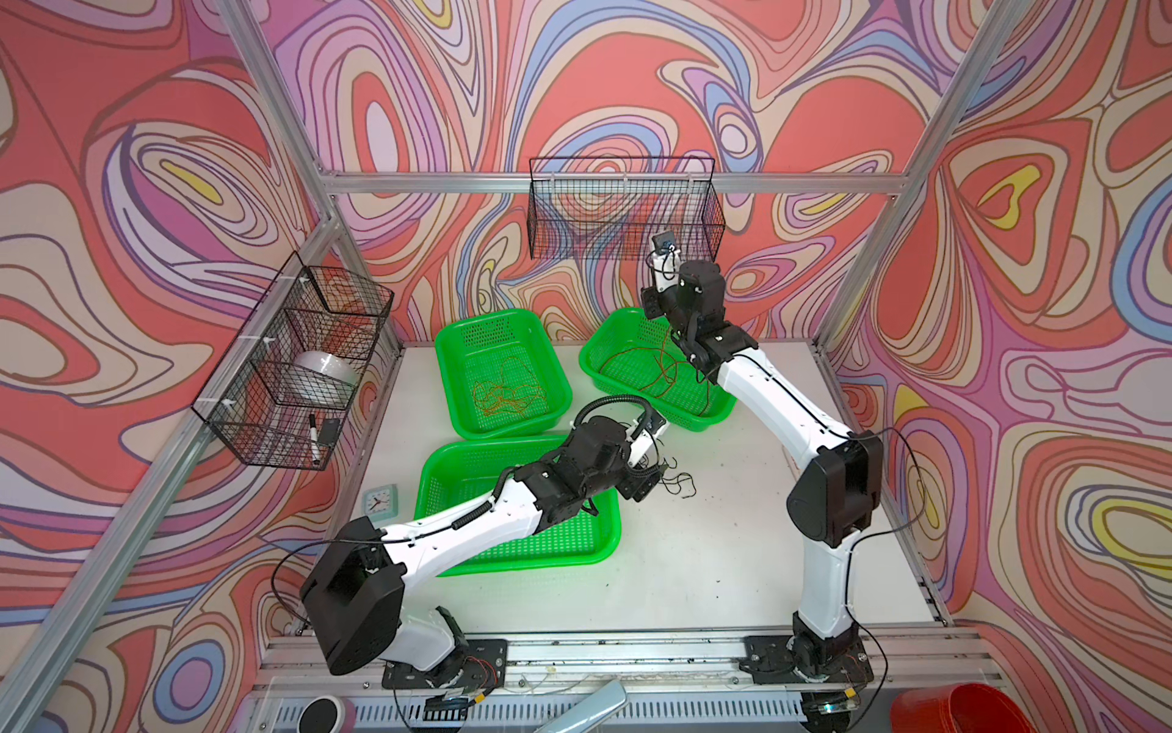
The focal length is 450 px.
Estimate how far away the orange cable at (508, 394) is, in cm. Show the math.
Physical size ≈ 15.6 cm
Edge pixels: (484, 412), (533, 376)
Apparent size = √((533 − 484)² + (412 − 376)²) = 61 px
Distance from the camera = focal length × physical size ÷ apparent size = 450 × 15.6 ÷ 61 = 115.1 cm
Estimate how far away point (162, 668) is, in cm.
57.1
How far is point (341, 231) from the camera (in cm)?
97.5
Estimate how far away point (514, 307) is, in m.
1.194
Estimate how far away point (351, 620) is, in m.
0.410
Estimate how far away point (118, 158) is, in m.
0.531
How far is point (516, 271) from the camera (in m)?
1.110
